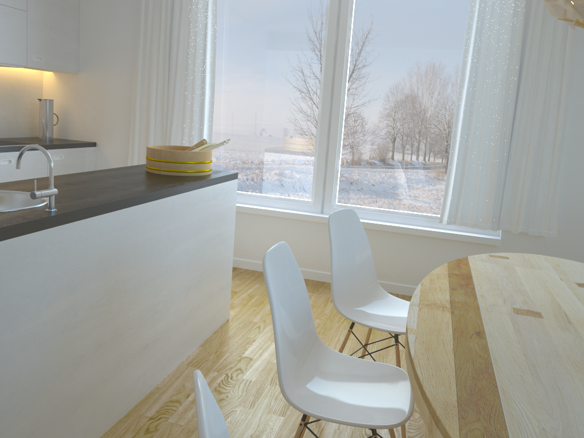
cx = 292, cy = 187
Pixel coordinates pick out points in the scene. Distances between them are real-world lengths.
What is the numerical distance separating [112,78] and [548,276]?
378 cm

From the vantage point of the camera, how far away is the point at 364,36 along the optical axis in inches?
154

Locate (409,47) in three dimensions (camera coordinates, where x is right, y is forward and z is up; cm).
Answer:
(89, 383, 106)

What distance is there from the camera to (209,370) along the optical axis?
8.48 feet

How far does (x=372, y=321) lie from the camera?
2.21m

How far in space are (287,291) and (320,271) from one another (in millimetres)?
2443

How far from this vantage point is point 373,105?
3.95m

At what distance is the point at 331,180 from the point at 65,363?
8.73ft

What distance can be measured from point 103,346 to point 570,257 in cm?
318

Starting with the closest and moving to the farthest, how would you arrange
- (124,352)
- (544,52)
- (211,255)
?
(124,352) → (211,255) → (544,52)

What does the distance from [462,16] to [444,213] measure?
1.45 metres

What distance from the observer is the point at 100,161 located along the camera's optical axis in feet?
15.1

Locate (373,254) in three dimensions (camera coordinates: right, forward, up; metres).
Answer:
(0.65, 3.99, -0.53)

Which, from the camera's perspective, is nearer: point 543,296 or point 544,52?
point 543,296

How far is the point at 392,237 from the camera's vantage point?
394 cm

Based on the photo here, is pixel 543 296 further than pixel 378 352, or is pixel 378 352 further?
pixel 378 352

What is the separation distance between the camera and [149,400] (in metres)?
2.29

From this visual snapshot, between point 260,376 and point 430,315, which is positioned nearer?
point 430,315

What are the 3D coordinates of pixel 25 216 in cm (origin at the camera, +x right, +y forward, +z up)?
(-84, 158, -9)

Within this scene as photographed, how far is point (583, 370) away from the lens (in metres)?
1.31

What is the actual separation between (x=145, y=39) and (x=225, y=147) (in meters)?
1.13

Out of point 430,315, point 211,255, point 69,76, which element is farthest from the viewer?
point 69,76

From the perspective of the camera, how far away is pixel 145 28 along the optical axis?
4.25 m
